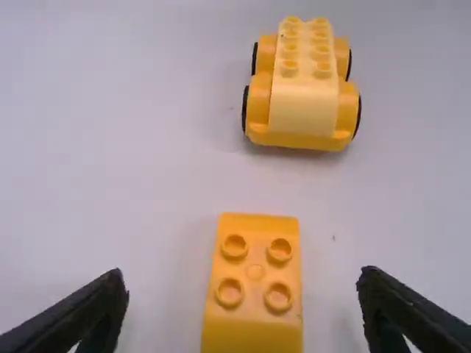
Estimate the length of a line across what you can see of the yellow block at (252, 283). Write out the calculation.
Actual size: about 3.0 cm
Endpoints: (210, 283), (300, 283)
Size in the image = 300 - 210 = 90 px
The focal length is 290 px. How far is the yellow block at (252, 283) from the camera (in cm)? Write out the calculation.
Distance from the camera = focal length * actual size / size in the image = 290 * 3.0 / 90 = 9.7 cm
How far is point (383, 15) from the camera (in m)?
0.270
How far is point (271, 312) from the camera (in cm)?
9.0
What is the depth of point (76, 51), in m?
0.228
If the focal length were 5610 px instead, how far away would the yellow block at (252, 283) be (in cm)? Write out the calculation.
Distance from the camera = focal length * actual size / size in the image = 5610 * 3.0 / 90 = 187.0 cm
